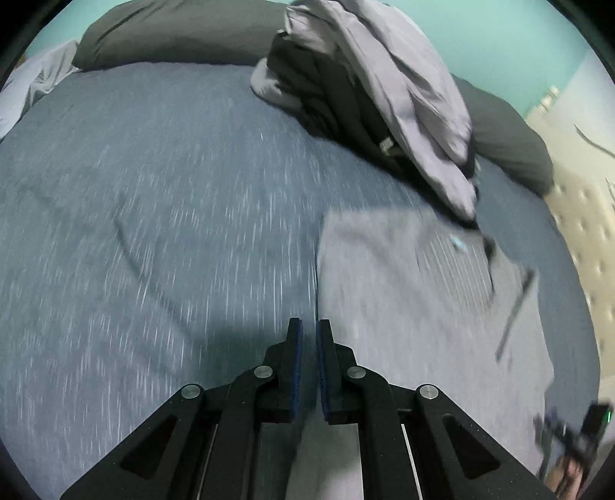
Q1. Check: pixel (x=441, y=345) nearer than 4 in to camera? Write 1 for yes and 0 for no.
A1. 0

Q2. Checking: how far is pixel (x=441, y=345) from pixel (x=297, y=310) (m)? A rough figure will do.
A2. 0.16

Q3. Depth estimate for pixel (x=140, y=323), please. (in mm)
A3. 146

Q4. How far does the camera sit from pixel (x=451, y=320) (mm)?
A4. 229

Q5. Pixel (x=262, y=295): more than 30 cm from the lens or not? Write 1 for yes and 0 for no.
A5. 0

